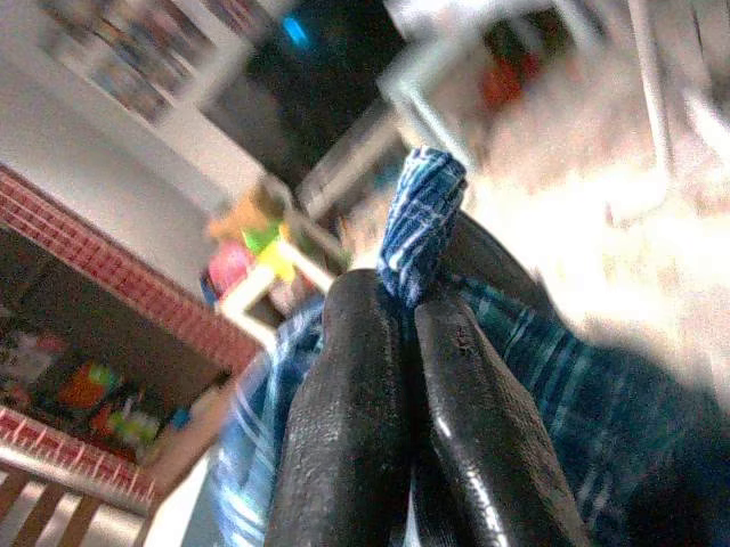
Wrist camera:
Distance of the plaid shirt at pixel [423, 215] from the lens in m?
0.087 m.
what depth is the spot at [623, 220] at
Report lengths in m.
1.102 m.
How far from the camera would you say the spot at [694, 163] is in m?
1.044 m.
How much farther from the viewer is the spot at [617, 301] than the spot at [662, 92] in m?
0.211 m.
The spot at [662, 92] and the plaid shirt at pixel [423, 215]: distance in m?
0.889 m.
Depth of the spot at [386, 244] from the viewer in m?
0.088 m.
camera distance: the spot at [447, 207] less than the spot at [37, 451]? Return a boolean.
True
Estimate the real-world distance between the spot at [37, 451] and the spot at [617, 301]. Report lengths in m.
1.287 m.
